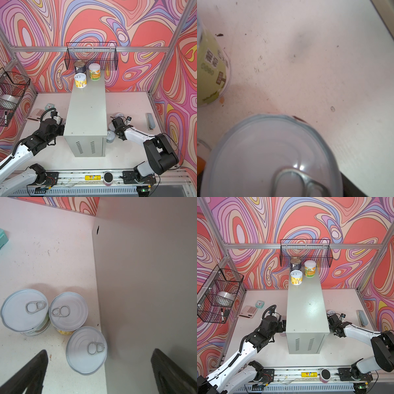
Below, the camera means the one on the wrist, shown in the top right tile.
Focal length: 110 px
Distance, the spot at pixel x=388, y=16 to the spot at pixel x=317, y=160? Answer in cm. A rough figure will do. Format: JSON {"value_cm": 19}
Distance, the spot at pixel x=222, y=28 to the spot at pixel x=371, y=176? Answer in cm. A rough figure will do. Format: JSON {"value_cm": 23}
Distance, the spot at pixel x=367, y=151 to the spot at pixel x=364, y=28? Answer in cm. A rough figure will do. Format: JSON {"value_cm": 14}
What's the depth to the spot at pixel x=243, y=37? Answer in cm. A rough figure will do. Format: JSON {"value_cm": 12}
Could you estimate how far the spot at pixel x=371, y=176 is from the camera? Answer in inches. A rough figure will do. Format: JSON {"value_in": 6}
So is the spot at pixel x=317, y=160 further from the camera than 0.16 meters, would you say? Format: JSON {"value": false}
